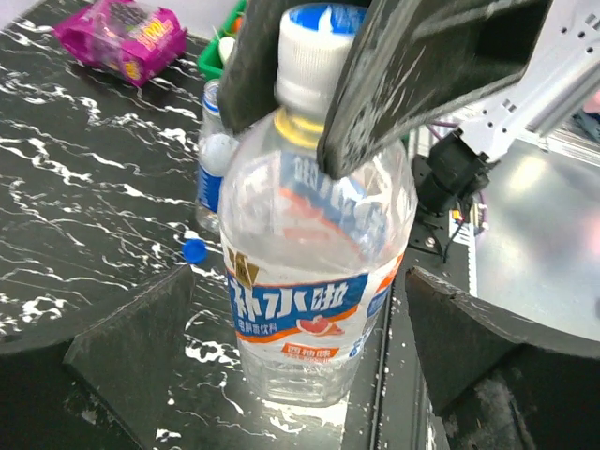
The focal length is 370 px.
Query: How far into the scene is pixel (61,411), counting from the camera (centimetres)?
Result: 6.9 centimetres
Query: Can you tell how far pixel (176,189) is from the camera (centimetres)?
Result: 53.8 centimetres
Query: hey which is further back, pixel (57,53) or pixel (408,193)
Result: pixel (57,53)
